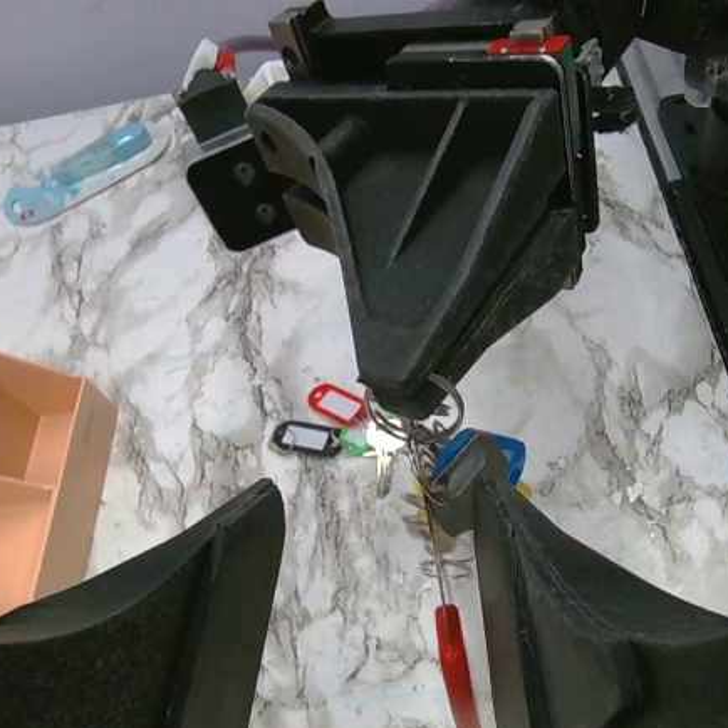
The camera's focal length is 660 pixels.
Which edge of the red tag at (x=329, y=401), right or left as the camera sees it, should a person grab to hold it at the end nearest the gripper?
right
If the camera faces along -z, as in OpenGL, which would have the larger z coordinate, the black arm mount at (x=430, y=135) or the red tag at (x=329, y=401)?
the black arm mount
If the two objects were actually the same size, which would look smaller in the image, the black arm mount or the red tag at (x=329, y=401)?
the red tag
